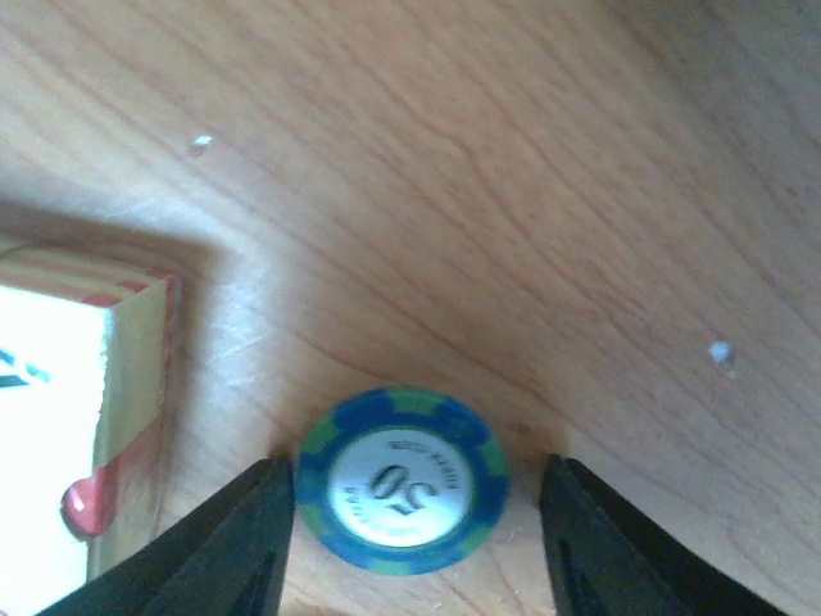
The gripper tips — how far from the poker chip in centimeters?
Answer: 0.5 cm
